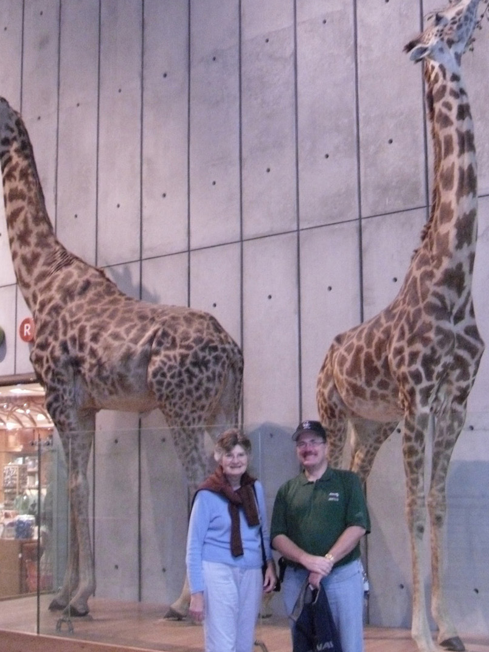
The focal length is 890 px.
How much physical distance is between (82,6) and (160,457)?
4.85 meters

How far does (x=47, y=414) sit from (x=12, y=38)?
388 centimetres

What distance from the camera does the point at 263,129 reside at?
22.3 feet

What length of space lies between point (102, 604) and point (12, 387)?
3.04 meters

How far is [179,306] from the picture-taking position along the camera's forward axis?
608cm

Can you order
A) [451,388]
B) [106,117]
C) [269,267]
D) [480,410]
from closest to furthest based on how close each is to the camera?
[451,388]
[480,410]
[269,267]
[106,117]

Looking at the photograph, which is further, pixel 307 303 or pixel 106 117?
pixel 106 117

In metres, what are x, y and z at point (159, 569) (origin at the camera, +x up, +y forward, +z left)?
(-1.45, 5.19, 0.51)

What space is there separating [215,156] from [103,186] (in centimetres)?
120

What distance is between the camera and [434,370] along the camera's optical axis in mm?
4366

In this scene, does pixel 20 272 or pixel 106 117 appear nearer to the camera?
pixel 20 272

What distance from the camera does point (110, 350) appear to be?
18.8 ft

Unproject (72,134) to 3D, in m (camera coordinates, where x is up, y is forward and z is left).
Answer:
(1.72, 8.05, 1.55)

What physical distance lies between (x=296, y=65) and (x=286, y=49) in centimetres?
18

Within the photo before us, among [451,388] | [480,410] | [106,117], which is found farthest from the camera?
[106,117]

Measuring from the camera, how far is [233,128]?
6972mm

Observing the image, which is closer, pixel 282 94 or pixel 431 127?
pixel 431 127

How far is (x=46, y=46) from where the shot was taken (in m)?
8.45

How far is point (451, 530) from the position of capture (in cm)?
426

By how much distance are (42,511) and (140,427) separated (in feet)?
4.31

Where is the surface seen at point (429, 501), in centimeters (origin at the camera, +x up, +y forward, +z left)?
(-86, 431, -91)

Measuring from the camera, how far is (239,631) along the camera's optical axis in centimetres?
405

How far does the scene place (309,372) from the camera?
20.5ft
